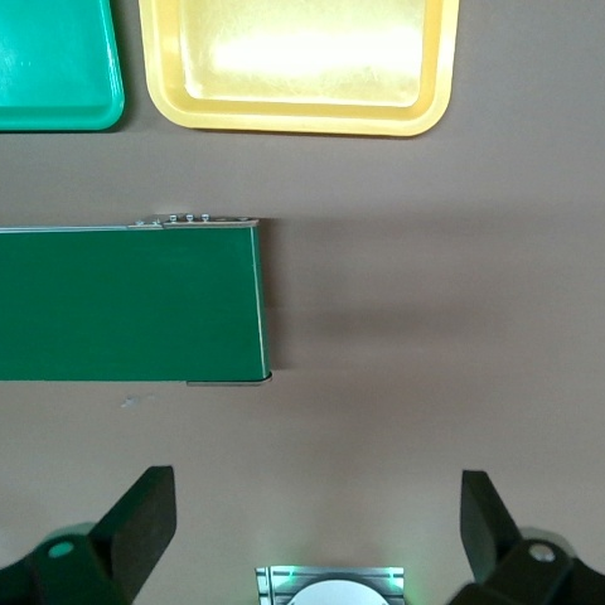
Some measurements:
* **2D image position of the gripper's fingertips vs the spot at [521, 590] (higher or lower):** higher
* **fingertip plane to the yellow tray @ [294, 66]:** 12 inches
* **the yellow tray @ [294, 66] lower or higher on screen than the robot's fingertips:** higher
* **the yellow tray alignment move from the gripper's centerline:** left by 2 inches and up by 10 inches
